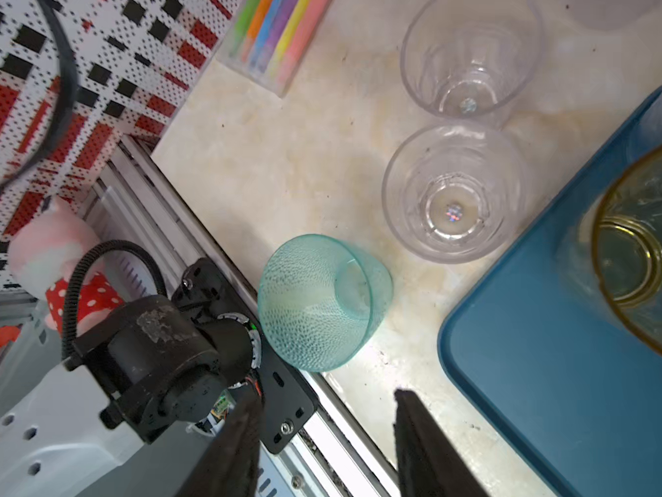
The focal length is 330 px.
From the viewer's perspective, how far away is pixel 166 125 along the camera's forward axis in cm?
48.3

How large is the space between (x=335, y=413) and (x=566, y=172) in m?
0.270

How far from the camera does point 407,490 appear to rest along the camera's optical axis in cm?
8.6

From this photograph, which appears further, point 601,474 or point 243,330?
point 243,330

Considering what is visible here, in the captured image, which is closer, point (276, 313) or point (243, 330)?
point (276, 313)

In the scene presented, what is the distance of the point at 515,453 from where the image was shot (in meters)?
0.263

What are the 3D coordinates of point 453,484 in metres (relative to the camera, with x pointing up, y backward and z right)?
(-0.042, -0.066, 0.023)

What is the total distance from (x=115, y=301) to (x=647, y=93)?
1.708ft

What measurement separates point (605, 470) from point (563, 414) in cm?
3.9

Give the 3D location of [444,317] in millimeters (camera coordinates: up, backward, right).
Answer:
(-54, -286, 96)

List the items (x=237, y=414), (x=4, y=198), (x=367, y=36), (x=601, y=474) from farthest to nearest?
(x=4, y=198), (x=367, y=36), (x=601, y=474), (x=237, y=414)

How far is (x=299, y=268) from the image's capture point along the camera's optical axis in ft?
0.698

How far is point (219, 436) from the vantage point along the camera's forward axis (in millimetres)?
78

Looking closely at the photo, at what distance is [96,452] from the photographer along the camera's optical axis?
0.635ft

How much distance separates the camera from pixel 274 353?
1.078ft

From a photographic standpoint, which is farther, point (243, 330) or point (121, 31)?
point (121, 31)

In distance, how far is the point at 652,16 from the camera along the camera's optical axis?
0.798 feet

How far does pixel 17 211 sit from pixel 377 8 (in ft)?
1.611

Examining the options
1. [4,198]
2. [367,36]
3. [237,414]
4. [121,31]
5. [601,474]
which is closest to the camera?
[237,414]

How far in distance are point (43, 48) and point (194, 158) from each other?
17.5 centimetres

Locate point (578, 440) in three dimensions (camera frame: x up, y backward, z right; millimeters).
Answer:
(-128, -247, 177)

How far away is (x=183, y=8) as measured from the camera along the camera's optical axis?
1.303 feet

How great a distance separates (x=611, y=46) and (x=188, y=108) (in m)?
0.420
